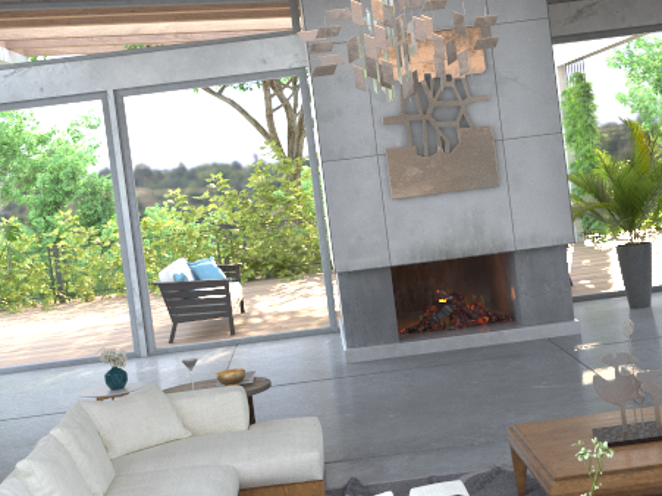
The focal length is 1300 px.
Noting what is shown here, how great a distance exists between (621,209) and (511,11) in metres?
2.39

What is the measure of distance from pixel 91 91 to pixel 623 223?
17.4ft

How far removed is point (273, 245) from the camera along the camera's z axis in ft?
43.0

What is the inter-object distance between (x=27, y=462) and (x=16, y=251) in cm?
770

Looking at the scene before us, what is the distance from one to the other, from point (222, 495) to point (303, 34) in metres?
2.08

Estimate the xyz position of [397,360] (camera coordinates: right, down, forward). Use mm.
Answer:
(550, 932, 10844)

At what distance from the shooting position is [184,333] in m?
13.1

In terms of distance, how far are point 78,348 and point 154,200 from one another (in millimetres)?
1677

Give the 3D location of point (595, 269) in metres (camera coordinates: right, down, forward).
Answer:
(2.68, 0.21, 13.17)

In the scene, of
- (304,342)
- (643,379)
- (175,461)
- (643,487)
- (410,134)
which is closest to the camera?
(643,487)

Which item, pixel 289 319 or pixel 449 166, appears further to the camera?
pixel 289 319

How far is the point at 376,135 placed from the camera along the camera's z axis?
1090 cm

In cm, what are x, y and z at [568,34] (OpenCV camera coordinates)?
(238, -214, 1295)

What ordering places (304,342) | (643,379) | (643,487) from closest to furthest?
(643,487) → (643,379) → (304,342)

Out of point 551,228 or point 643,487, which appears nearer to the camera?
point 643,487

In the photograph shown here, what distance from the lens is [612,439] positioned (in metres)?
5.58

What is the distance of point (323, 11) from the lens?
426 inches

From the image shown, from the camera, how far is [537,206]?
10958mm

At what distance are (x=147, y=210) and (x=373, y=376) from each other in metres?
3.85

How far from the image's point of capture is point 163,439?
6964 millimetres

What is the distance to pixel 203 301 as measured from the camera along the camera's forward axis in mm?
13114

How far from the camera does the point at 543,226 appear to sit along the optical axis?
1097cm

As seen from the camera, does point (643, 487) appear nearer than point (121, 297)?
Yes
